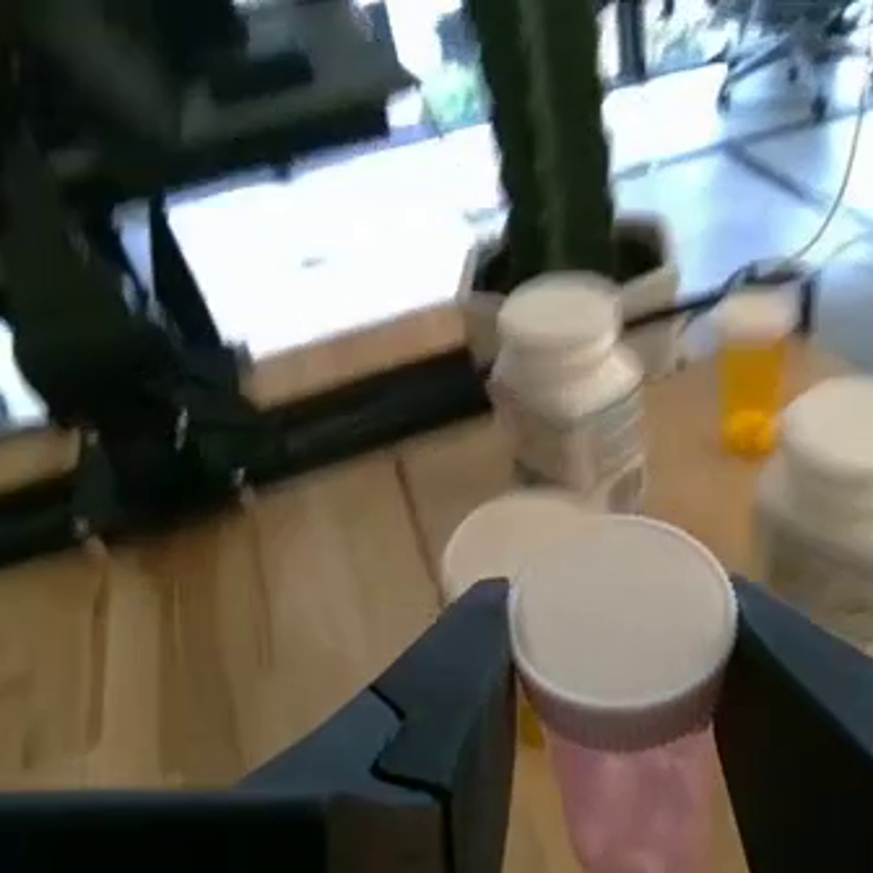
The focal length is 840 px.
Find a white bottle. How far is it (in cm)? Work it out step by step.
Position in the image: (562, 375)
Edge pixels: (492, 392), (640, 392)
Span in pixels = 640 - 492 = 148 px
True span ≈ 5.2 cm
Distance = focal length × true span / span in pixels = 840 × 5.2 / 148 = 29.5 cm
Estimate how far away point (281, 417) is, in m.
0.631
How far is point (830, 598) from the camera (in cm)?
23.3
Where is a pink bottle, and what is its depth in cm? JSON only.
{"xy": [619, 598], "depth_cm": 9.2}
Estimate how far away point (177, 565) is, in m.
0.556
